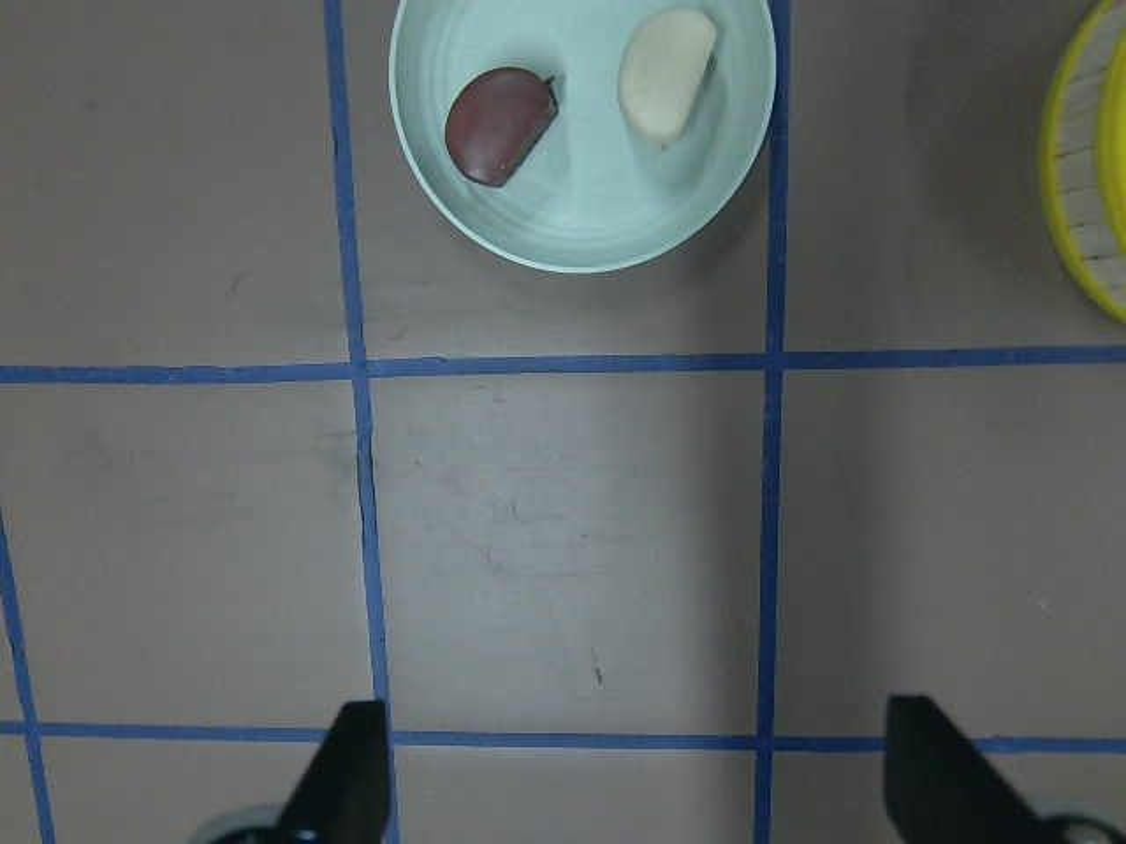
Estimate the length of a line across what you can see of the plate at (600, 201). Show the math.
Physical size ~ 19.1 cm
Edges: (398, 136), (764, 136)
Apparent size = 764 - 398 = 366 px
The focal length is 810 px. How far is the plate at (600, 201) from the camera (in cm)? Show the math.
Depth = focal length * physical size / apparent size = 810 * 19.1 / 366 = 42.3 cm
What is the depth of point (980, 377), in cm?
45.6
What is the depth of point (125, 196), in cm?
46.9
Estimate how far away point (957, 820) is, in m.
0.12
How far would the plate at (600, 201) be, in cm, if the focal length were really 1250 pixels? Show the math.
Depth = focal length * physical size / apparent size = 1250 * 19.1 / 366 = 65.2 cm
